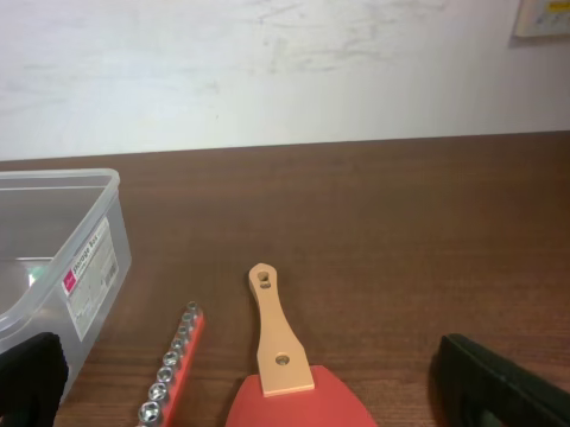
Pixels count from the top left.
[request] I'm trying to aim at the wooden utensil at pixel (295,395) — tell me the sideways and up/down shift. Give it in centimeters.
[reply] 3.0 to the right, 14.4 down
[request] How long is a straight line from the fingertips to the container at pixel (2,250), in centimeters? Leave out the unit.
[reply] 39.6
[request] What's the straight-line gap from fingertip to the handle, in centimeters? Leave out the unit.
[reply] 19.8
[request] How far must you still advance to be level with the wooden utensil at pixel (295,395), in centimeters? Leave out the unit.
[reply] 10.9
